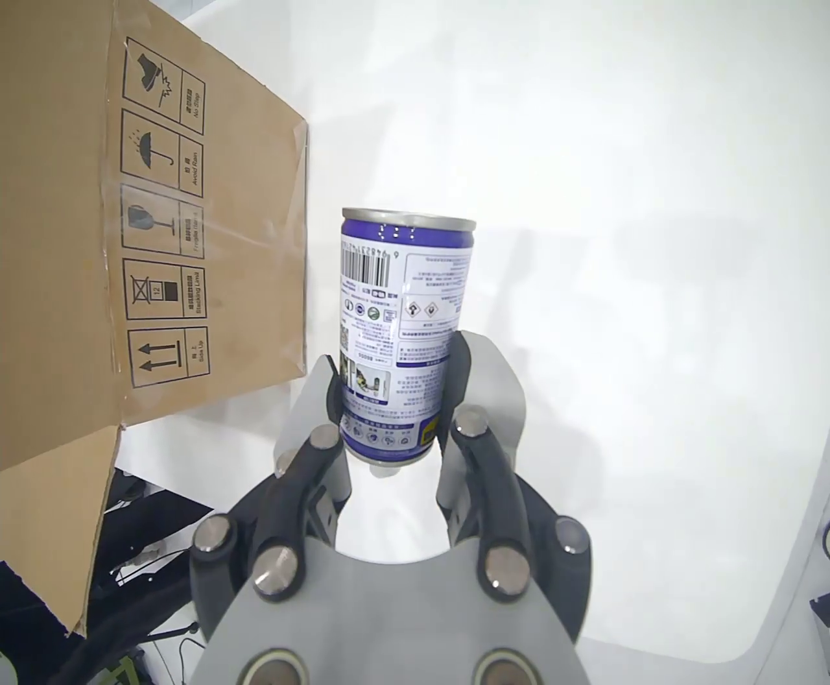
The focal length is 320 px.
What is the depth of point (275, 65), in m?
0.292
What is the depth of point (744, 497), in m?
0.189
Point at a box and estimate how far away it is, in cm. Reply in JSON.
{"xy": [163, 258], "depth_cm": 18.5}
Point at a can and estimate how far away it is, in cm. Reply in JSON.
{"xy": [403, 292], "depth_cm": 9.3}
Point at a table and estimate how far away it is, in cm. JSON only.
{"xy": [615, 258], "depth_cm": 20.9}
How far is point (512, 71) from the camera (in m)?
0.219
